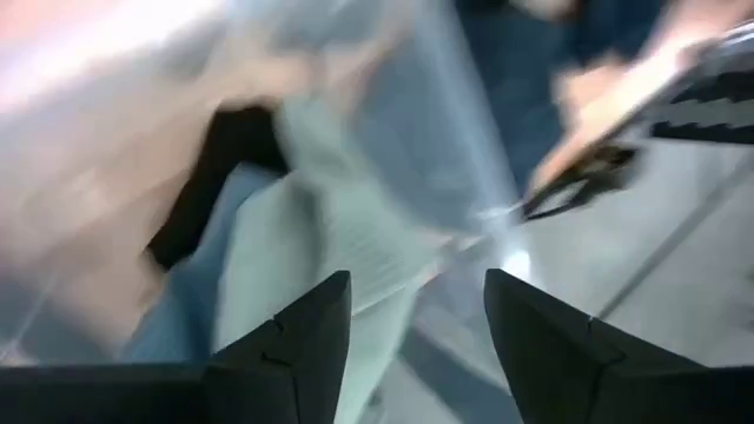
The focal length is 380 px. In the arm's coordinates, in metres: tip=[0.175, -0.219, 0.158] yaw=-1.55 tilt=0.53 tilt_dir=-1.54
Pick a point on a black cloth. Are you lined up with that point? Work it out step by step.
Black cloth: pixel (239, 140)
Going straight down, the gripper lands at: (267, 172)
Error right in the image: about -0.014 m
Error up in the image: about 0.021 m
Image right, in the arm's axes = (cos(yaw), sin(yaw)) = (cos(-1.55), sin(-1.55)) = (0.021, -1.000)
Image up, in the arm's axes = (-sin(yaw), cos(yaw)) = (1.000, 0.021)
Move = error right * image right + error up * image up = -0.014 * (0.021, -1.000) + 0.021 * (1.000, 0.021) = (0.021, 0.014) m
Goal = tip + move = (0.175, -0.219) + (0.021, 0.014) = (0.196, -0.205) m
Distance to move = sqrt(0.021^2 + 0.014^2) = 0.025 m
Lined up (within 0.02 m)? 0.025 >= 0.02, so no
